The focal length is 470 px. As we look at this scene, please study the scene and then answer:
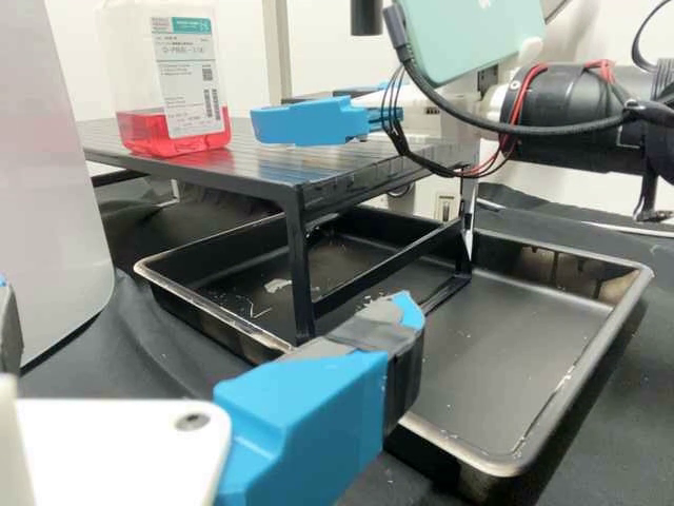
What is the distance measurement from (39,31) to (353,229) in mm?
400

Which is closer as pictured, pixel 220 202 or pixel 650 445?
pixel 650 445

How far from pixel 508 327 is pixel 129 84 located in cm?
38.3

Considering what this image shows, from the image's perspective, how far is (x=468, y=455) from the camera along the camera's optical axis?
237mm

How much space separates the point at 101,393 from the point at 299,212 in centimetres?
21.4

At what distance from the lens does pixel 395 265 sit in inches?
15.44

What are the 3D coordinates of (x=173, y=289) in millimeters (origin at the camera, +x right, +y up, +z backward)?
(-148, -32, -434)

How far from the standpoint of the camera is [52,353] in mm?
411

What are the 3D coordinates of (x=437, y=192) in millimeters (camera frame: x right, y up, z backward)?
(147, 89, -674)

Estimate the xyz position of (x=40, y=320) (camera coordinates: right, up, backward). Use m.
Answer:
(-0.247, -0.056, -0.401)

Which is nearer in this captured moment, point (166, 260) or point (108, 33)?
point (108, 33)

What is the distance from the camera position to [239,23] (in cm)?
102.9

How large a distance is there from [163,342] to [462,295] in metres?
0.289

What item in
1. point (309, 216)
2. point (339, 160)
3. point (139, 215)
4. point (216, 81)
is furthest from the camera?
point (139, 215)

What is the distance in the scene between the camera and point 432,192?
67.7 cm

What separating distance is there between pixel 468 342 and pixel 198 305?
234 millimetres

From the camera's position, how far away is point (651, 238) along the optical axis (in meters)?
0.607

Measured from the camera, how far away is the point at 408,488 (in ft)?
0.888

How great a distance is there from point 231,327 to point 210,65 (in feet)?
0.720

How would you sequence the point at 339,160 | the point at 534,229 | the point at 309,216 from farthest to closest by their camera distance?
the point at 534,229 → the point at 339,160 → the point at 309,216

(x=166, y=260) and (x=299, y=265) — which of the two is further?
(x=166, y=260)

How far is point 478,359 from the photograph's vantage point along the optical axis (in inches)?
15.10

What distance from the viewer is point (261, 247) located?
1.920 feet
